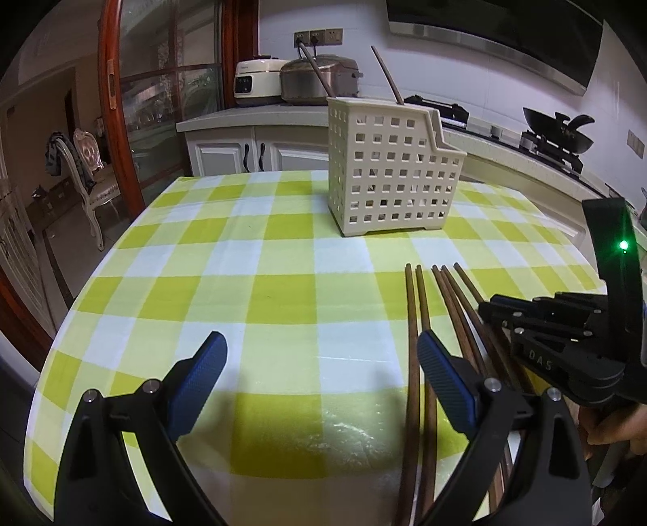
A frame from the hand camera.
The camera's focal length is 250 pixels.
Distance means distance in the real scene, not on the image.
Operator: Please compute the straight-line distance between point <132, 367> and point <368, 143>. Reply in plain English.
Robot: Approximately 286 millimeters.
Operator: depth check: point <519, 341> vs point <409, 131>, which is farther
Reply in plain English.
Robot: The more distant is point <409, 131>.
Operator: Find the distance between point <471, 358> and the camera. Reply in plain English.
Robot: I'd estimate 158 millimeters.
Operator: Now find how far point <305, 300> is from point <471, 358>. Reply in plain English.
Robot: Estimated: 145 millimeters.
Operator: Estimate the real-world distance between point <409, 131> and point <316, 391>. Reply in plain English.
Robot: That's roughly 236 millimeters.
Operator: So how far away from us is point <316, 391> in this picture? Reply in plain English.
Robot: Close to 149 millimeters.
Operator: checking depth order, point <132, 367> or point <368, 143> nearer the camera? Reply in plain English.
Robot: Point <132, 367> sits closer.
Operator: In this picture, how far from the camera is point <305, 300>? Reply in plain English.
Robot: Around 209 millimeters.
